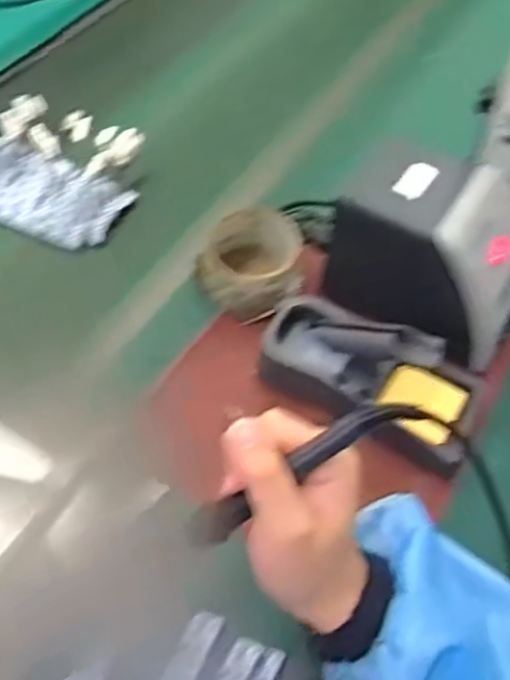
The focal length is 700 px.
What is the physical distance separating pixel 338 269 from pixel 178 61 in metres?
0.491

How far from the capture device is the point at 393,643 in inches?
17.02

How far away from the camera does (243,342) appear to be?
2.018 ft

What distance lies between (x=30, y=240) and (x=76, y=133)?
0.454 feet

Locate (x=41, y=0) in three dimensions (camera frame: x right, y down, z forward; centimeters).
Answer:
(-30.9, -49.3, 95.2)

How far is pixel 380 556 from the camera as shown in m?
0.444

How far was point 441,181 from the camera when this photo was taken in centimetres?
55.2

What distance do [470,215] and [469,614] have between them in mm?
277

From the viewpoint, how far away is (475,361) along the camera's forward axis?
597mm

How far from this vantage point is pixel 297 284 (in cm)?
63.7

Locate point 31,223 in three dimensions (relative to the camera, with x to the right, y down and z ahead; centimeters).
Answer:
(-22.1, -11.7, 67.4)

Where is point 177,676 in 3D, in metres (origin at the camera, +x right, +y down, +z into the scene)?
(-0.048, 0.200, 0.452)

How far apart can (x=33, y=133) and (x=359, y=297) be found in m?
0.366

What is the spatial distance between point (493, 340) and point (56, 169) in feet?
1.494

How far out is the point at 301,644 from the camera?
17.60 inches

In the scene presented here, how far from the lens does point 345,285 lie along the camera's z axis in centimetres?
62.4

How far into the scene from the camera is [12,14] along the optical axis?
0.935m
